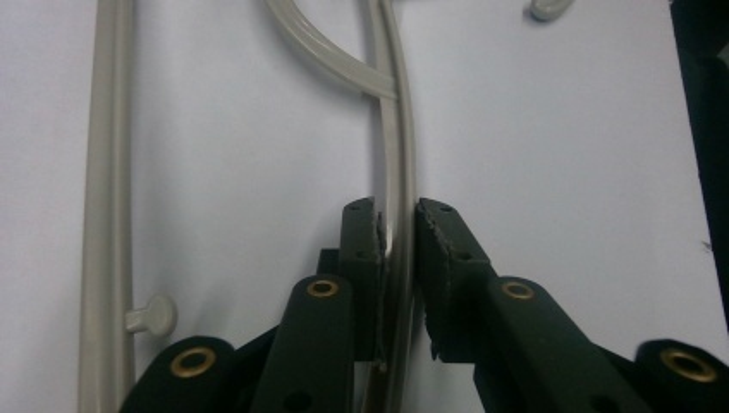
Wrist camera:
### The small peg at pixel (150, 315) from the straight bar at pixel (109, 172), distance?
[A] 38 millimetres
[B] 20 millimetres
[A]

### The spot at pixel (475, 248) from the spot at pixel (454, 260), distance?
7 millimetres

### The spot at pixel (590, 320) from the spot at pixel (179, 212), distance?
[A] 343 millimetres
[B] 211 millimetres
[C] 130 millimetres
[C]

